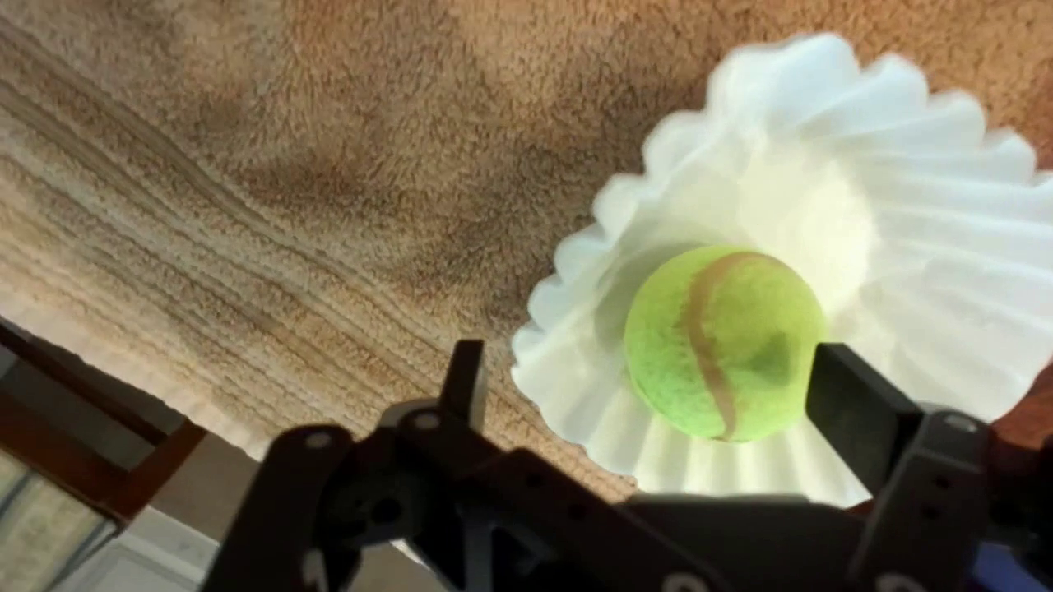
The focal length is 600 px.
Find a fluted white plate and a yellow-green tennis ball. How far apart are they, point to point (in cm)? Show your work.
Fluted white plate: at (946, 230), depth ≈ 17.8 cm
Yellow-green tennis ball: at (724, 345), depth ≈ 17.3 cm
Offset across the image ≈ 7.5 cm
Depth offset = 17.8 - 17.3 = 0.5 cm
Straight-line distance = √(offset across the image² + depth offset²) = √(7.5² + 0.5²) = 7.5 cm
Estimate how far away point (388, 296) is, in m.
0.234
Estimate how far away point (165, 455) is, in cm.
87.7
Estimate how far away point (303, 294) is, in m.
0.238
